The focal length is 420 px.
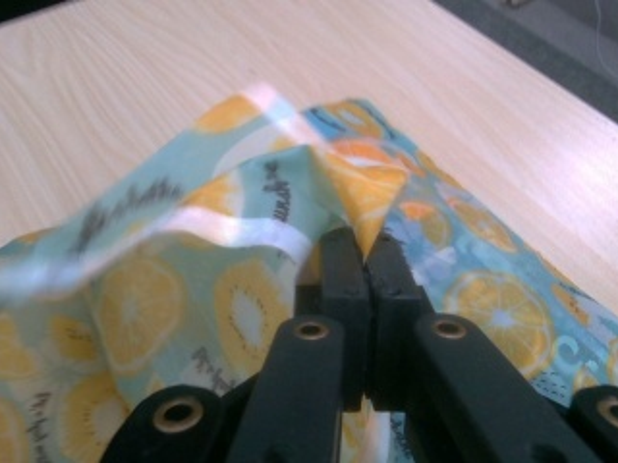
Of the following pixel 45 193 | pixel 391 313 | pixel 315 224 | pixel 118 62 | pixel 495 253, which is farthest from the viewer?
pixel 118 62

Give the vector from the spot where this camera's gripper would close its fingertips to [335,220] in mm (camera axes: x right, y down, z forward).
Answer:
(-3, -12, 8)

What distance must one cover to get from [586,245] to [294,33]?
29.8cm

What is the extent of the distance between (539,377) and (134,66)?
1.229ft

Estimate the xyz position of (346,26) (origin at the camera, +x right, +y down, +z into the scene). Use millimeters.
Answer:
(36, -194, 395)

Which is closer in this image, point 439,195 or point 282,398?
point 282,398

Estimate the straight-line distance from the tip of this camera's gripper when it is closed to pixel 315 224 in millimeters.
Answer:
16

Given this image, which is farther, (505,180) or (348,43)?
(348,43)

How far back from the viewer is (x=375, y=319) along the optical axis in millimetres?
81

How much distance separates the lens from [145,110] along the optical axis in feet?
1.113

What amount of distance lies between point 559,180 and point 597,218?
3.7cm

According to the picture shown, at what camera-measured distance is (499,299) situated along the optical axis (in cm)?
19.8

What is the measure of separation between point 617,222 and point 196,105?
32.4cm

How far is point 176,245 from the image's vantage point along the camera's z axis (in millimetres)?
130

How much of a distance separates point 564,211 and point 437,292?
0.154m

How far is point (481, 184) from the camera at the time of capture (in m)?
0.300

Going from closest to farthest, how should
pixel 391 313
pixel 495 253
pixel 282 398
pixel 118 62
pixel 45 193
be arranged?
pixel 282 398, pixel 391 313, pixel 495 253, pixel 45 193, pixel 118 62

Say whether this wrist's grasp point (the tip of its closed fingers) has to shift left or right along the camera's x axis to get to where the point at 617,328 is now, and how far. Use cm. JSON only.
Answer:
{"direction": "right", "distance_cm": 14.0}

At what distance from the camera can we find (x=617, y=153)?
1.033 feet

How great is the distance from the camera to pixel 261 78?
1.175 ft

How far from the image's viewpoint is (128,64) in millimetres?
365

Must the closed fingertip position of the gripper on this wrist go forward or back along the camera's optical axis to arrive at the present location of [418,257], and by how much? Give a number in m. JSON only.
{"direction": "forward", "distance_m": 0.096}

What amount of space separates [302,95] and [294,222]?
9.96 inches

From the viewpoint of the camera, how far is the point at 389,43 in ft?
1.253

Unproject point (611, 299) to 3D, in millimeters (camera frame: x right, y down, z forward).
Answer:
(187, 43, 256)

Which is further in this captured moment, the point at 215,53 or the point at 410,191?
the point at 215,53

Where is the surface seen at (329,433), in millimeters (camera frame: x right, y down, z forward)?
(2, 24, 49)
